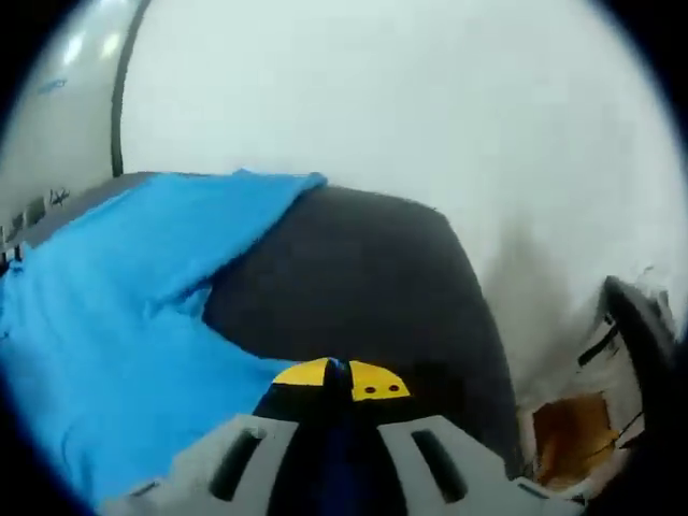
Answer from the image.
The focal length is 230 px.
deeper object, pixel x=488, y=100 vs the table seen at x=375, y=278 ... pixel x=488, y=100
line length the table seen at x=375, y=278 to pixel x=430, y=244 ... 4.3 inches
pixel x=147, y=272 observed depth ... 5.7 inches
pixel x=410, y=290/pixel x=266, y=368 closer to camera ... pixel x=266, y=368
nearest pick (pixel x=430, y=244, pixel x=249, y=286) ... pixel x=249, y=286
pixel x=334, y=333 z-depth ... 5.4 inches
